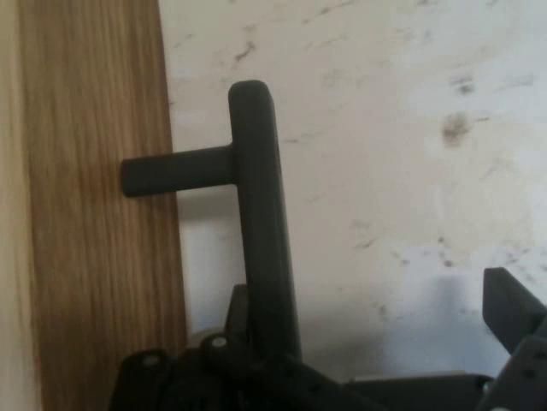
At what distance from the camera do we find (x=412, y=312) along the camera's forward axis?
0.224 m

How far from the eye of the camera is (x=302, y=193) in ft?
0.783

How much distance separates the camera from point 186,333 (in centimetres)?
23.8

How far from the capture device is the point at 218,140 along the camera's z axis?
248 mm

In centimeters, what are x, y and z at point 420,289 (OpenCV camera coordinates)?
(6.3, 3.7, 22.4)

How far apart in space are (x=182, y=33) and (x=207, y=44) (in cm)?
1.4

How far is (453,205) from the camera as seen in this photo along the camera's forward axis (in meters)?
0.225

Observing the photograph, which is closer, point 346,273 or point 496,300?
point 496,300

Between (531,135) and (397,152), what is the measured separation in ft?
0.181

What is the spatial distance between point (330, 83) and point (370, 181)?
0.050m

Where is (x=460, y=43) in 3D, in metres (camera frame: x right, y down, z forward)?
(0.083, -0.072, 0.231)

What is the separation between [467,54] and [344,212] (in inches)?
3.46

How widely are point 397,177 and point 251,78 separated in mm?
83

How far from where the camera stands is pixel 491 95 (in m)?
0.227

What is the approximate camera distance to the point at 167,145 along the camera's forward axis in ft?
0.809

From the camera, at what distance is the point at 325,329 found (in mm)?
231

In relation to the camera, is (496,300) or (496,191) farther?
(496,191)

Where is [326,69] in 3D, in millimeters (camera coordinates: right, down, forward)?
(25, -63, 242)

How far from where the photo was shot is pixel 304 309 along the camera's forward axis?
23.3cm

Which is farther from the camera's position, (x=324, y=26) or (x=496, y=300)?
(x=324, y=26)

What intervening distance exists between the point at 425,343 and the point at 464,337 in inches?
0.64
